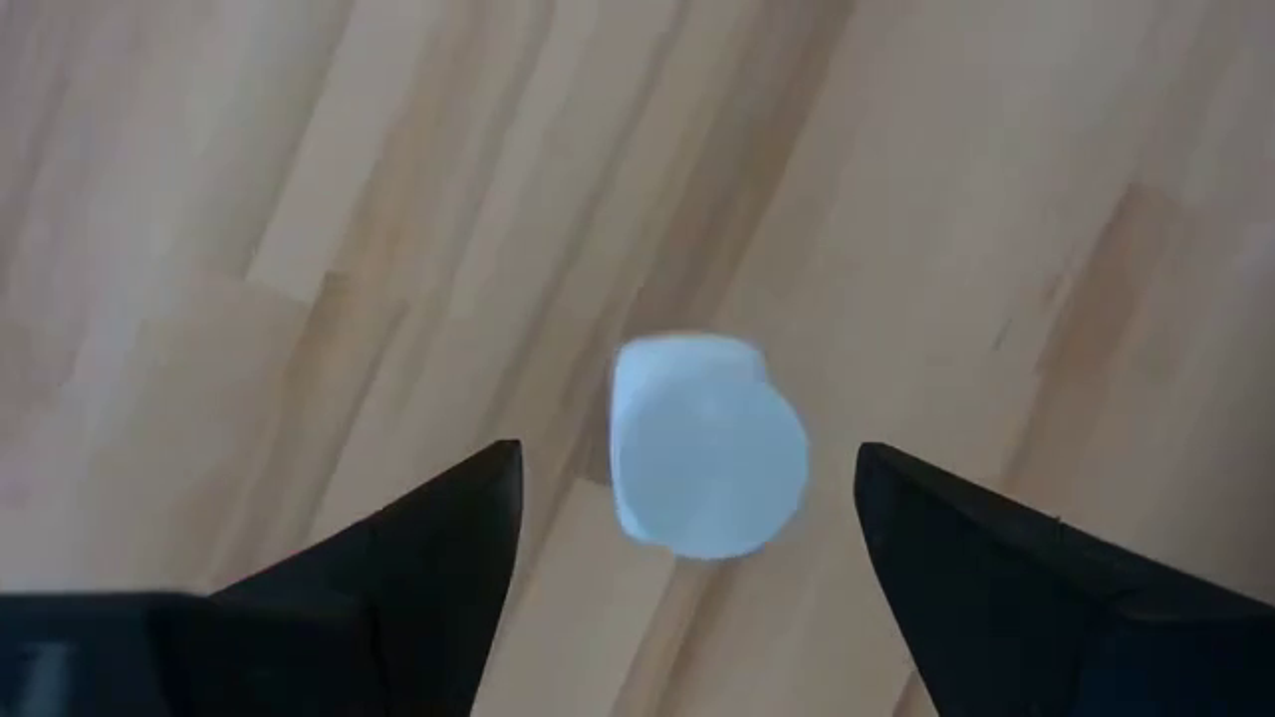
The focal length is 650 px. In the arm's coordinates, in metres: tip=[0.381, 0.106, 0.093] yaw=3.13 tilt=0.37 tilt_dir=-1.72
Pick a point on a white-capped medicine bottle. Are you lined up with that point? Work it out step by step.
White-capped medicine bottle: at (710, 443)
Spot straight below the gripper: (688, 463)
Gap right in the picture ≈ 0.005 m
Gap up in the picture ≈ 0.004 m
Picture right, in the arm's axes = (cos(yaw), sin(yaw)) = (cos(3.13), sin(3.13)) = (-1.000, 0.012)
Picture up, in the arm's axes = (-sin(yaw), cos(yaw)) = (-0.012, -1.000)
Move = gap right × picture right + gap up × picture up = 0.005 × (-1.000, 0.012) + 0.004 × (-0.012, -1.000) = (-0.005, -0.004) m
Target = tip + move = (0.381, 0.106) + (-0.005, -0.004) = (0.376, 0.102) m
Length of the move = √((-0.005)² + (-0.004)²) = 0.006 m
Lined up (within 0.02 m)? 0.006 < 0.02, so yes
